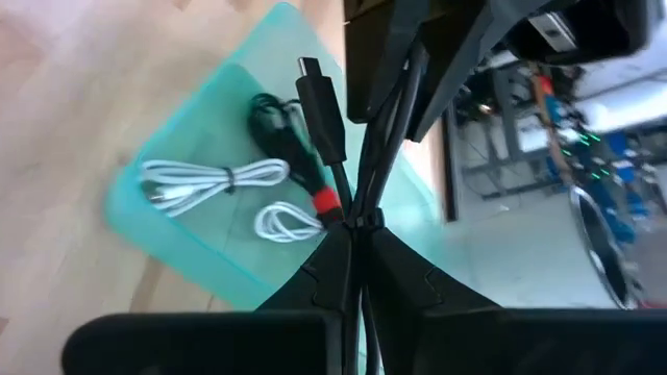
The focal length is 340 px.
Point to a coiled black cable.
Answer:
(273, 118)

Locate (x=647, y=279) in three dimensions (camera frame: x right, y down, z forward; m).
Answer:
(3.254, 0.968, 3.462)

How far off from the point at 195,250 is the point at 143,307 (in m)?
0.048

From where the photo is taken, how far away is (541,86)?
3.172 m

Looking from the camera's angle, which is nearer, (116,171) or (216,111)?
(116,171)

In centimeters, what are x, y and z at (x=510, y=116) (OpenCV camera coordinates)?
(170.8, -66.4, 322.8)

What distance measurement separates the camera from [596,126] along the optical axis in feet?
10.534

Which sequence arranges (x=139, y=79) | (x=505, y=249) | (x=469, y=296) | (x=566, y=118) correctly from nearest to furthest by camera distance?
(x=469, y=296), (x=139, y=79), (x=505, y=249), (x=566, y=118)

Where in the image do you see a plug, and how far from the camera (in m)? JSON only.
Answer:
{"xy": [312, 76], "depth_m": 0.119}

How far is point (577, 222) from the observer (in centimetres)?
26.4

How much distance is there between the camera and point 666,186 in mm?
3403

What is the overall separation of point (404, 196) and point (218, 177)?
0.246 m

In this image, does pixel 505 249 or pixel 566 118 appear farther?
pixel 566 118

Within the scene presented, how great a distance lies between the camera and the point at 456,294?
6.5 cm

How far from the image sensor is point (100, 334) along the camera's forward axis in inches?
1.39

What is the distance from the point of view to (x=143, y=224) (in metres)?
0.163

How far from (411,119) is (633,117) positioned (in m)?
4.265

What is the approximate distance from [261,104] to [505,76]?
3785 mm

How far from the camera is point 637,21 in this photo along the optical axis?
12.8 centimetres
